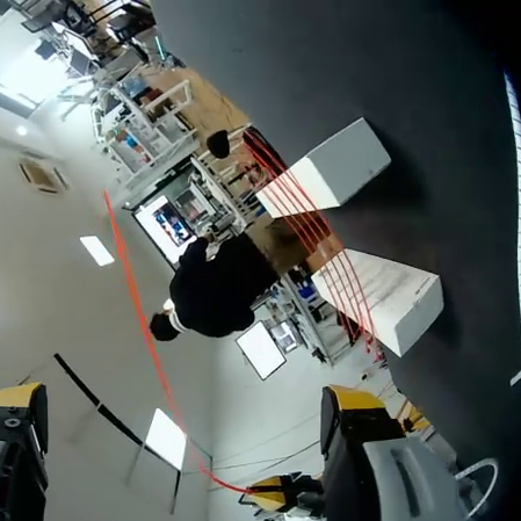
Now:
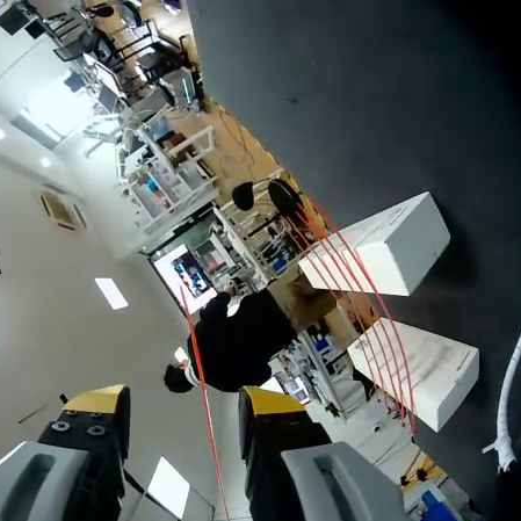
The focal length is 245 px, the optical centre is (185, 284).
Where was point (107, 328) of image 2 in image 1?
[95, 285]
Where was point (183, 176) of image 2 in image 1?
[162, 130]
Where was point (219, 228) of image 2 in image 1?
[198, 177]
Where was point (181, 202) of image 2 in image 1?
[161, 155]
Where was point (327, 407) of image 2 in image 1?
[314, 353]
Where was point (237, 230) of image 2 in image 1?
[216, 178]
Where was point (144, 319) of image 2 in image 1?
[130, 272]
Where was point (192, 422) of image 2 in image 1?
[185, 373]
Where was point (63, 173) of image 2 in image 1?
[40, 139]
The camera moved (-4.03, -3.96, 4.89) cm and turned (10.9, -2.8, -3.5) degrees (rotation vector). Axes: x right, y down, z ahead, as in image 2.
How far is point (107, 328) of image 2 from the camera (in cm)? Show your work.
In image 1: (95, 285)
Lens distortion: small
Without the rotation = (95, 285) rotated by (-10.9, 2.8, 3.5) degrees = (106, 327)
Parallax in x = 106 - 107 = -1 px, too small to triangulate
Depth by eye ≈ 311.8 cm
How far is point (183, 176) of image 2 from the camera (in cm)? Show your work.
In image 1: (162, 130)
Lens distortion: too large to triangulate
Depth by eye ≈ 439.0 cm
